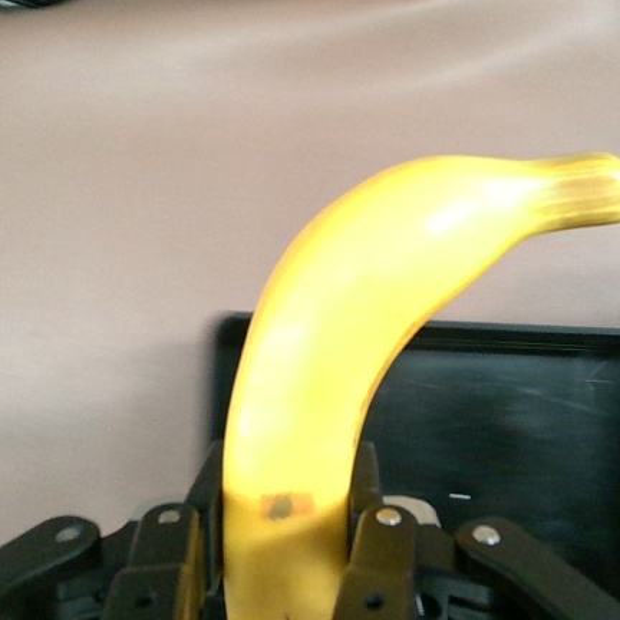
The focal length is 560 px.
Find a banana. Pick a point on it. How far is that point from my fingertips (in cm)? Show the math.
Where the fingertips would meet: pixel (291, 492), depth ≈ 16.4 cm
Banana: pixel (405, 240), depth ≈ 12.8 cm
Ahead = object depth - fingertip depth = 12.8 - 16.4 = -3.6 cm
Right of the fingertips ≈ 2.9 cm
Down from the fingertips ≈ -7.2 cm
Straight-line distance = sqrt(ahead^2 + right^2 + down^2) = sqrt((-3.6)^2 + 2.9^2 + (-7.2)^2) = 8.6 cm
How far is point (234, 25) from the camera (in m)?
0.434
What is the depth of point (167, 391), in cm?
40.2
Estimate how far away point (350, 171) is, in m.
0.414
